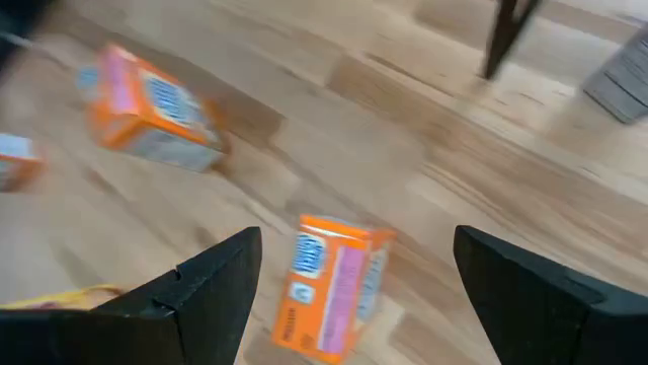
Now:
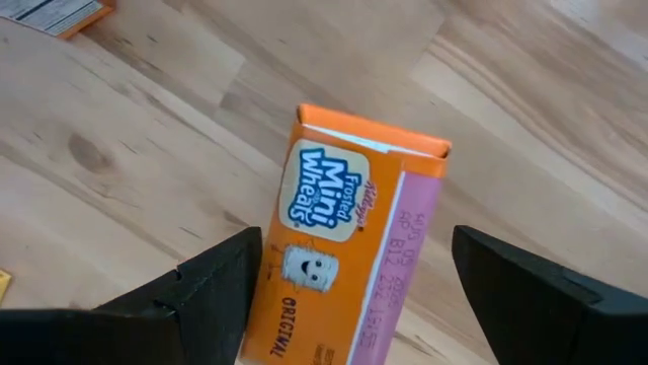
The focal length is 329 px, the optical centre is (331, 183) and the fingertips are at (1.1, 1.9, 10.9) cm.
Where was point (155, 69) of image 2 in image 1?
[249, 188]
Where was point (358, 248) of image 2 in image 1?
[322, 282]
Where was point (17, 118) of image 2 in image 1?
[170, 217]
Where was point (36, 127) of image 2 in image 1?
[179, 223]
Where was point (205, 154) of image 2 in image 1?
[271, 240]
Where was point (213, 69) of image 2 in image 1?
[281, 187]
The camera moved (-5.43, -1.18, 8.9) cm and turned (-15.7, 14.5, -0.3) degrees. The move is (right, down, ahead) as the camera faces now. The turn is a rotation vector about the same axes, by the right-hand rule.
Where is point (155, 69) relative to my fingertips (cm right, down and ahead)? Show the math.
In image 1: (249, 188)
Lens distortion: small, but the point shifts too little to triangulate reliably
Depth by eye: about 20.4 cm
Right of the camera = (x - centre x) * depth / focal length = (155 - 331) * 20.4 / 329 = -10.9 cm
Down from the camera = (y - centre y) * depth / focal length = (69 - 183) * 20.4 / 329 = -7.1 cm
Offset = (right, down, depth) - fingertips = (-10.9, -7.1, 20.4) - (1.1, 1.9, 10.9) = (-12.0, -9.0, 9.5) cm
Is that point where the fingertips would close? no
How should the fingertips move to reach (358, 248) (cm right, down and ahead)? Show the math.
In image 1: (322, 282)
Lens distortion: small
Corrected for the turn = (322, 282) rotated by (15.7, -14.5, 0.3) degrees = (238, 190)
Parallax in x = 238 - 358 = -120 px
Pixels from centre = 238 - 331 = -93 px
Depth = (focal length * move right - pixels from centre * move ahead) / parallax = (329 * (-5.43) - (-93) * 8.9) / (-120) = (-1786.47 - (-827.7)) / (-120) = -958.77 / (-120) = 8.0 cm
Right of the camera = (x - centre x) * depth / focal length = (358 - 331) * 8.0 / 329 = 0.7 cm
Down from the camera = (y - centre y) * depth / focal length = (248 - 183) * 8.0 / 329 = 1.6 cm
Offset = (right, down, depth) - fingertips = (0.7, 1.6, 8.0) - (1.1, 1.9, 10.9) = (-0.4, -0.3, -2.9) cm
Is that point where the fingertips would close? maybe
